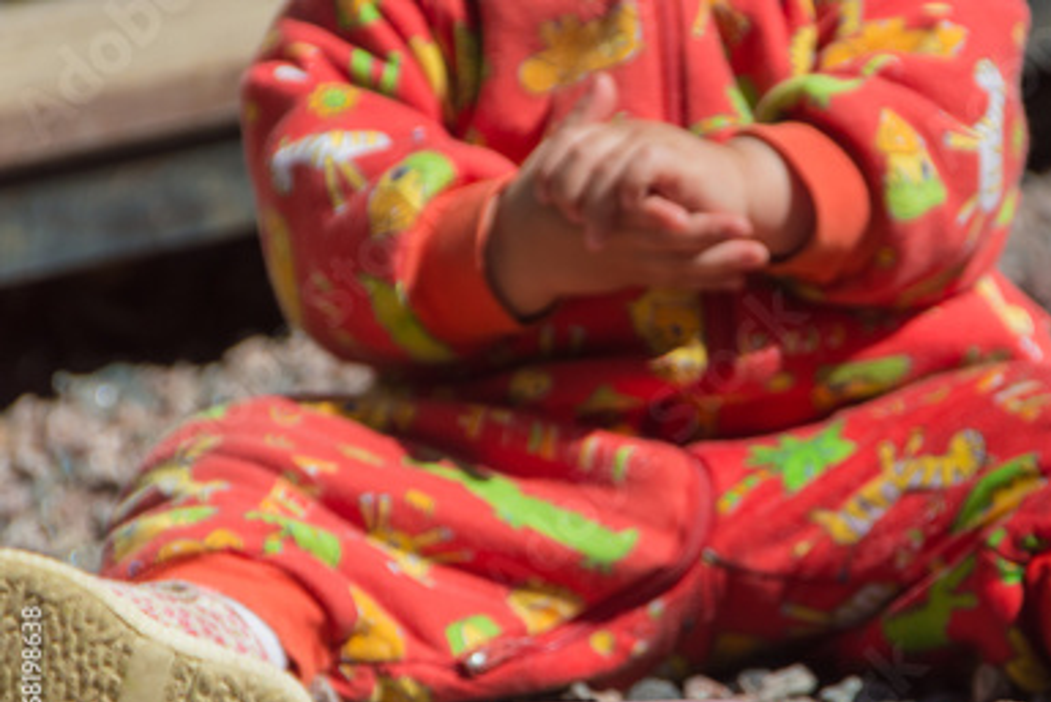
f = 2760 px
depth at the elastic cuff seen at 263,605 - 38.9 inches
